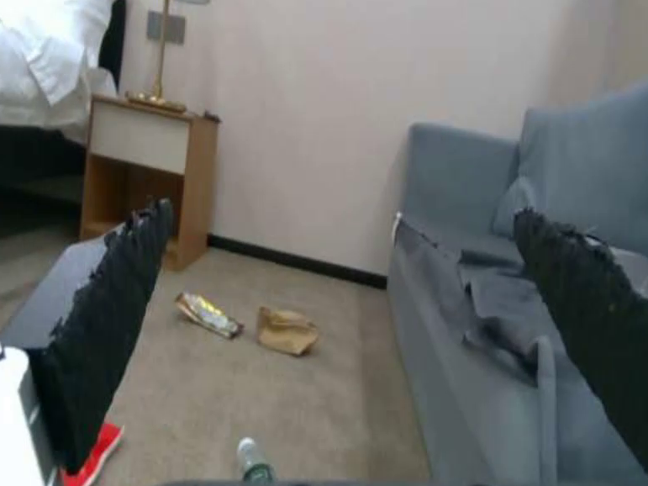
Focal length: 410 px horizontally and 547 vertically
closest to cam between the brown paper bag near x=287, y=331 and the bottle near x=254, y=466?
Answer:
Pretty sure it's the bottle.
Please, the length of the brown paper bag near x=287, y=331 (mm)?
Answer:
I make the brown paper bag near x=287, y=331 about 176 mm.
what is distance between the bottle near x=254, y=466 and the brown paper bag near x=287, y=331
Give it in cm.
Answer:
About 52.9 cm apart.
